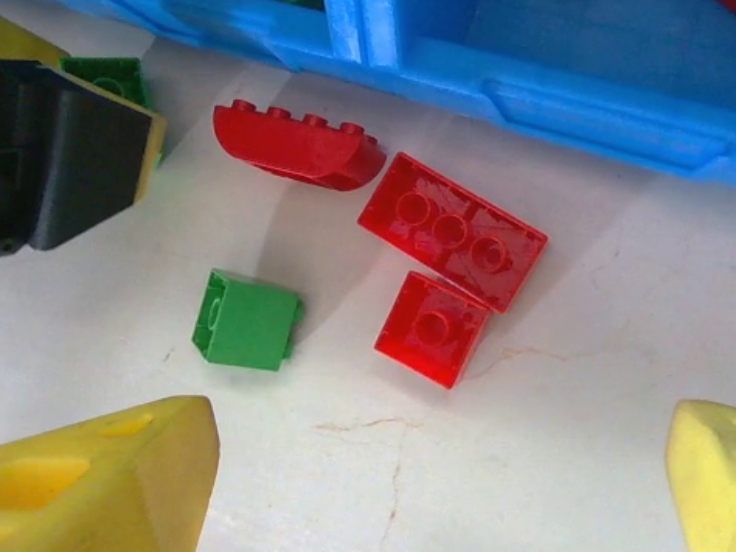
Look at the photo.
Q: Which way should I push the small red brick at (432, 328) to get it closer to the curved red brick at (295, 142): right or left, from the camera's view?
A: Left
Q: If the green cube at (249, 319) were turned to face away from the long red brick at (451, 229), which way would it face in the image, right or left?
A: Left
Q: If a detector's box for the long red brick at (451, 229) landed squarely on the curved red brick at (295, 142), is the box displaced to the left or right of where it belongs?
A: Left
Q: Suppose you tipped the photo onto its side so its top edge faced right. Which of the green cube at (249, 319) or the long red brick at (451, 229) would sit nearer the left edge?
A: The green cube
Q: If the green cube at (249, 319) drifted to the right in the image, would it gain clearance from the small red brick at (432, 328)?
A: No
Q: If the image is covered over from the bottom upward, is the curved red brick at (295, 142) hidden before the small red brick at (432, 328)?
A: No
